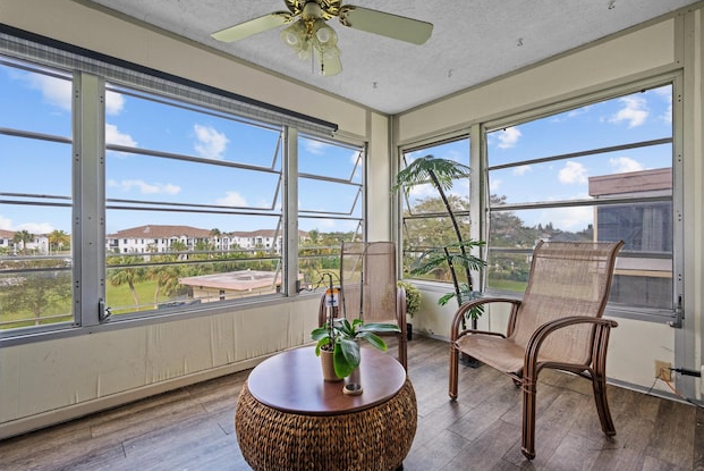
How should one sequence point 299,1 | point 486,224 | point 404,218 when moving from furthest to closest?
point 404,218
point 486,224
point 299,1

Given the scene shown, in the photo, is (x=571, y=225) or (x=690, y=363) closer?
(x=690, y=363)

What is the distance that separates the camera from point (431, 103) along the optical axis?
3.93 metres

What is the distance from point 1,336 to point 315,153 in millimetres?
2905

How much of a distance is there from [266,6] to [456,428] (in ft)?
10.4

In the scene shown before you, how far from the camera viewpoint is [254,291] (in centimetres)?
312

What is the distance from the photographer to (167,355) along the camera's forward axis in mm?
2515

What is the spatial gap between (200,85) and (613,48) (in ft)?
11.4

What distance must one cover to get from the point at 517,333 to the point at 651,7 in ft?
8.48

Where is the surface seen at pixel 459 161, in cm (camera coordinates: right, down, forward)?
(128, -87, 376)

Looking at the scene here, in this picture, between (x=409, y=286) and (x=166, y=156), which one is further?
(x=409, y=286)

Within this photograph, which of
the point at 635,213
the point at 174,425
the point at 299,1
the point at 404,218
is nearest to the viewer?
the point at 299,1

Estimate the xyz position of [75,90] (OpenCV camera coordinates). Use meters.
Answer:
(-1.92, -1.01, 2.21)

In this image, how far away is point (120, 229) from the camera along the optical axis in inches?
95.7

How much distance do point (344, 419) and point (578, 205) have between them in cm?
280

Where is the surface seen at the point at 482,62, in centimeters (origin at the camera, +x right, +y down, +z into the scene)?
(126, -166, 306)

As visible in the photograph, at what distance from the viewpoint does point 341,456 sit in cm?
127

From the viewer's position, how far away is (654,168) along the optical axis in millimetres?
2513

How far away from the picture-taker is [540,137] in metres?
3.13

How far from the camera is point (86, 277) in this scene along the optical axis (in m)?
2.23

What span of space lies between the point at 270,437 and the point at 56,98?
2595 mm

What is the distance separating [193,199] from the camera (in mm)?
2797

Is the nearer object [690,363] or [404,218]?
[690,363]
